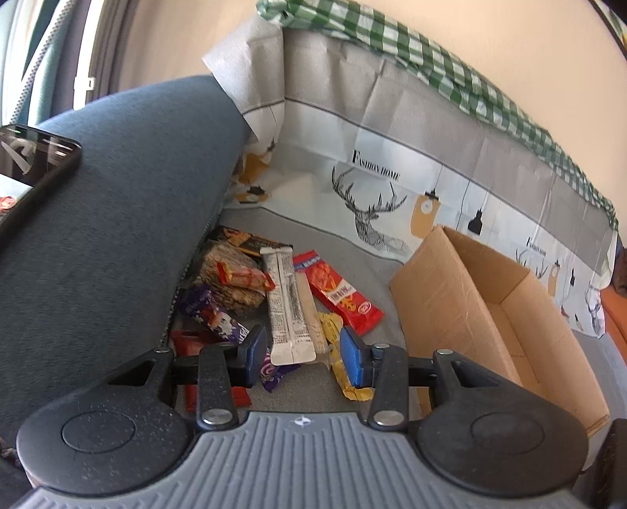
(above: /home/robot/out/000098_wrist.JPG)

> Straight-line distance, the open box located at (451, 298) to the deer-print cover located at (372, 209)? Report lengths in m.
0.349m
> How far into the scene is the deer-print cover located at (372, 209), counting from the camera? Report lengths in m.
0.622m
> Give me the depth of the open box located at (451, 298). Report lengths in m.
0.311m
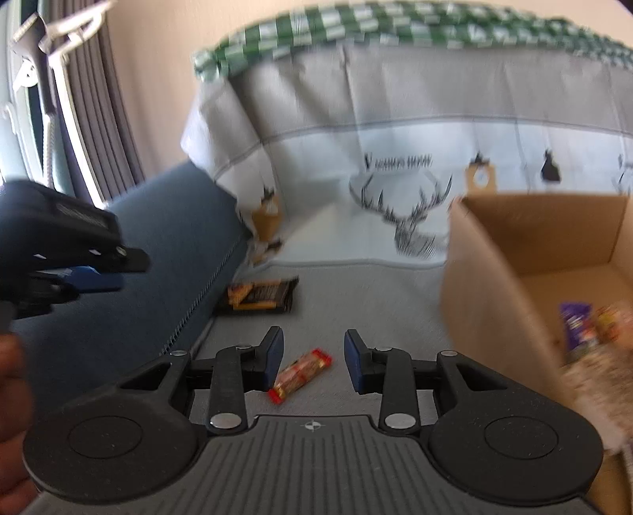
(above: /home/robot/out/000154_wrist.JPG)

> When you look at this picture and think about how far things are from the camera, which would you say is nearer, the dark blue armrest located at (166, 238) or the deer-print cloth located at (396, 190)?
The dark blue armrest
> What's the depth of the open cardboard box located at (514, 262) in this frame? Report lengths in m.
0.281m
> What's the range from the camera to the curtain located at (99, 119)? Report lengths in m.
0.612m
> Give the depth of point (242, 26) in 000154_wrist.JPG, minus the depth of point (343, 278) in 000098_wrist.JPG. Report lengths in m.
0.140m
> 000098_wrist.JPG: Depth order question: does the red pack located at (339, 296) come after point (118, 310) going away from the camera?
Yes
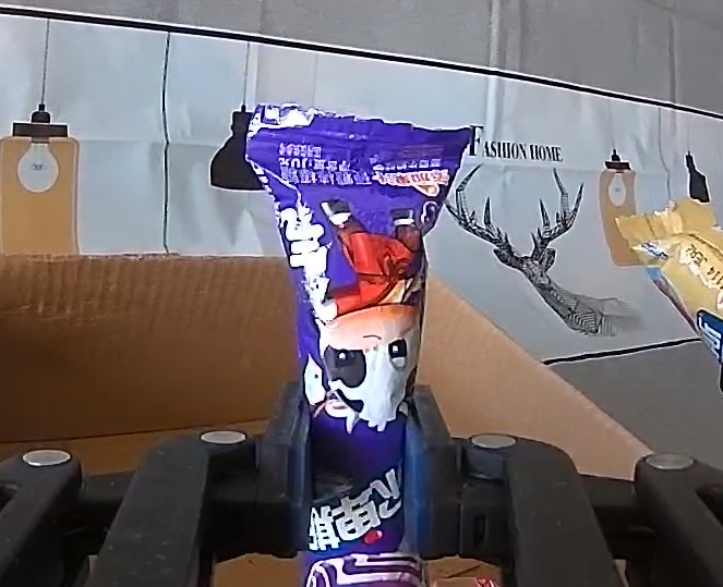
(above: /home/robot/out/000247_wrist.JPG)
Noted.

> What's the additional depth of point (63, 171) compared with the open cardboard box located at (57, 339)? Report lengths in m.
0.212m
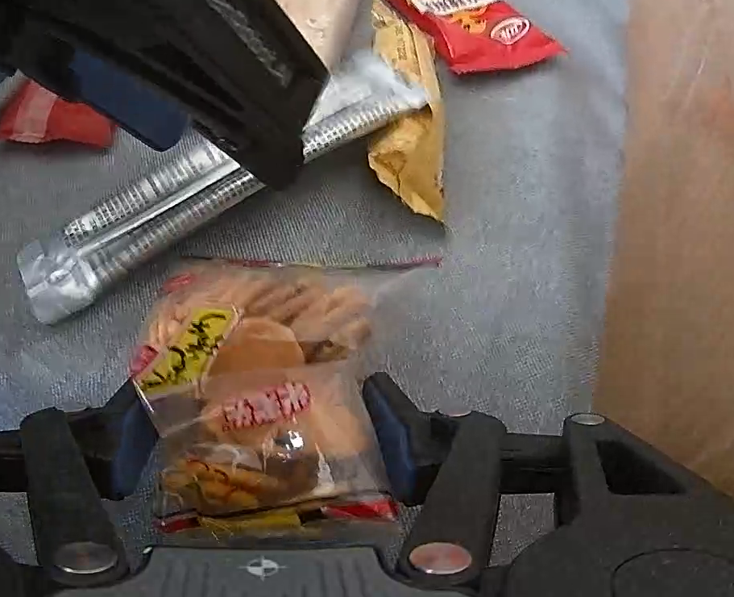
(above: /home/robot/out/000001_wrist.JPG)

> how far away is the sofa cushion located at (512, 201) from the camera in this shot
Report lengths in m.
0.227m
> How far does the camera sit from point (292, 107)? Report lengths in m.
0.123m
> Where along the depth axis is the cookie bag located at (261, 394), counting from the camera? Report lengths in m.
0.110m
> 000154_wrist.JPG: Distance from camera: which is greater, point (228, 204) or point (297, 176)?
Point (297, 176)
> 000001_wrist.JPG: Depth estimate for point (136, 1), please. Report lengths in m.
0.084m
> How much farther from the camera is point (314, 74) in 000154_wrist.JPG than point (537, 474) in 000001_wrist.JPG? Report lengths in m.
0.372m
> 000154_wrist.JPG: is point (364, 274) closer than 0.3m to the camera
No
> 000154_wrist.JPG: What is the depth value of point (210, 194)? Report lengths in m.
0.406m
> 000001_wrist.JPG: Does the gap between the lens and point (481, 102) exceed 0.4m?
No
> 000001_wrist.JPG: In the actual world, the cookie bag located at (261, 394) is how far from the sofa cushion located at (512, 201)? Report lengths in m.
0.149m
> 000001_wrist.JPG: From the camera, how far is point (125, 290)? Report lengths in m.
0.191m
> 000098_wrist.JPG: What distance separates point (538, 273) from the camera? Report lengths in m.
0.728m
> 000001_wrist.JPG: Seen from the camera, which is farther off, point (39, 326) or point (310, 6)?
Point (310, 6)
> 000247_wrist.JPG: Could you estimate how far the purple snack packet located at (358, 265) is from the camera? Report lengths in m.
0.123m
